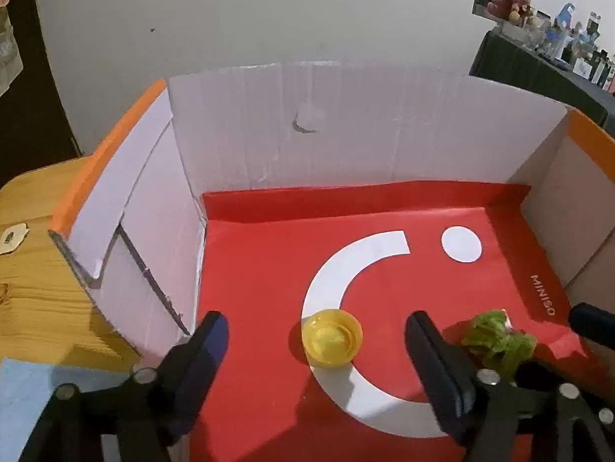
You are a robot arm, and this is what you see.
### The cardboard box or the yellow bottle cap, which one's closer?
the yellow bottle cap

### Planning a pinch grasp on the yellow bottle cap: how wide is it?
about 3.1 cm

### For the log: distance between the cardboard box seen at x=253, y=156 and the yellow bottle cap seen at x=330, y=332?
about 10.9 cm

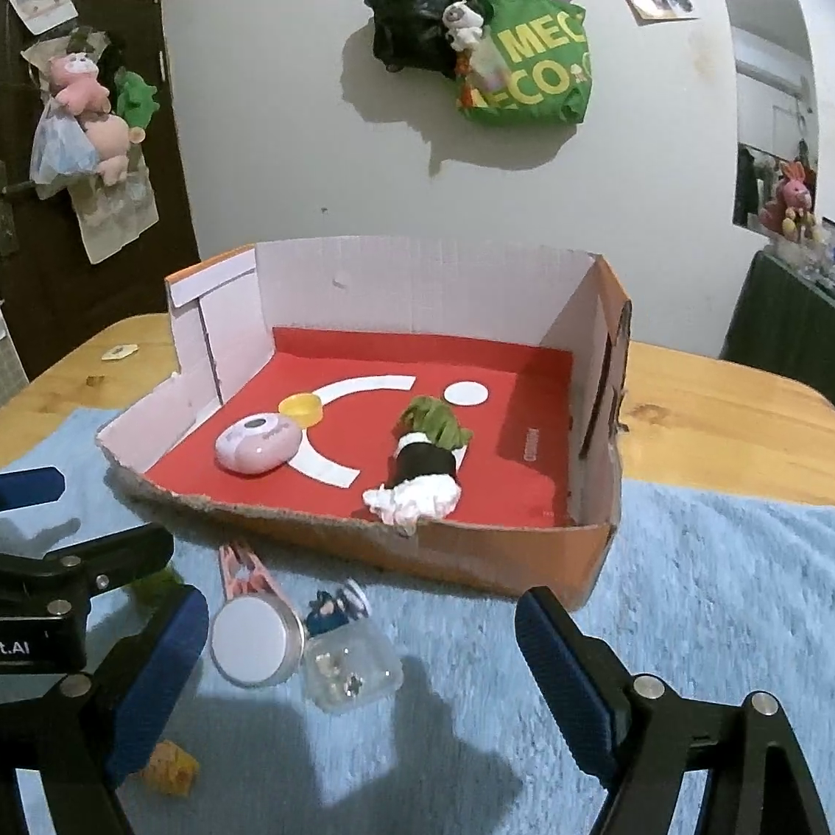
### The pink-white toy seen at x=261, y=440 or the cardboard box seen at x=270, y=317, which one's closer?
the pink-white toy

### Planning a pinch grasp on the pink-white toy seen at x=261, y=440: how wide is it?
about 5.2 cm

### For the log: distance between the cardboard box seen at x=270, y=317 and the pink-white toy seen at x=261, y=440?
about 17.6 cm

